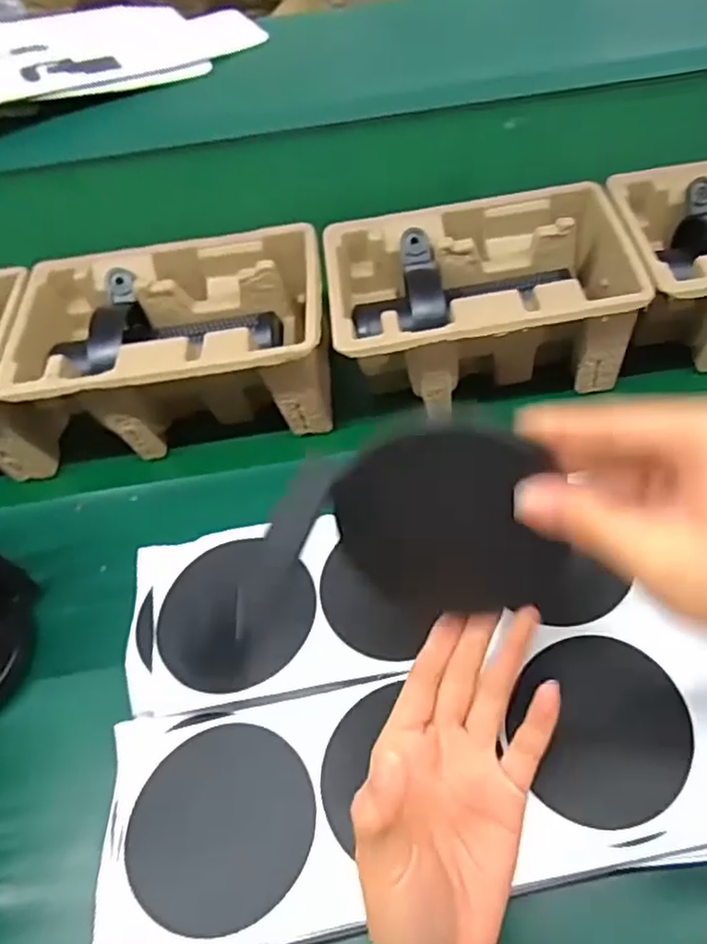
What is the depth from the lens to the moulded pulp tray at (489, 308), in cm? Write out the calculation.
Opposite edges: (330, 331), (652, 281)
Physical size parallel to the image plane ≈ 26.0 cm
Size in the image = √((652 − 330)² + (331 − 281)²) = 326 px
Focal length ≈ 650 px
Distance = focal length × physical size ÷ size in the image = 650 × 26.0 ÷ 326 = 51.8 cm
